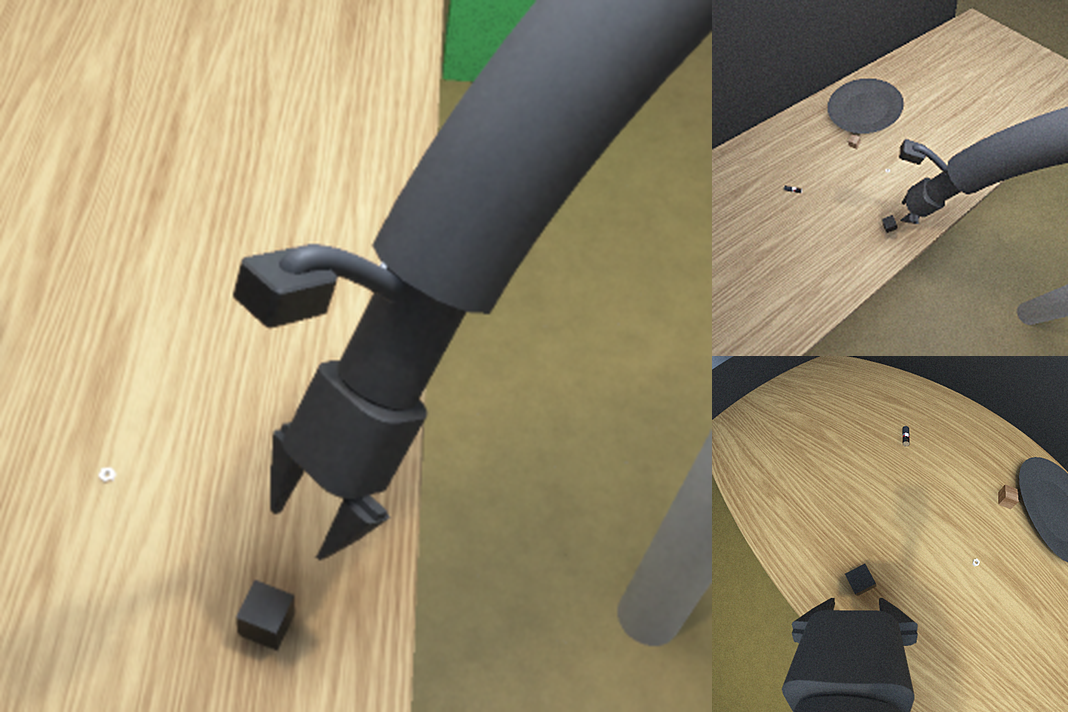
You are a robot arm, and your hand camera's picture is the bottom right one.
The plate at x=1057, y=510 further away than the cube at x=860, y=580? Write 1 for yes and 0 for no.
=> 1
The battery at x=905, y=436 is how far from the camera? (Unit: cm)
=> Around 36.0 centimeters.
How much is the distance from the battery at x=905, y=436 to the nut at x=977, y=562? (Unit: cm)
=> They're about 26.3 centimeters apart.
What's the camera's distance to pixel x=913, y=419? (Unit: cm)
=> 40.4 centimeters from the camera.
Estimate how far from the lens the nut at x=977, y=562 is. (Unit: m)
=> Close to 0.283 meters.
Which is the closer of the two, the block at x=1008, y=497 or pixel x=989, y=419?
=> The block at x=1008, y=497 is closer to the camera.
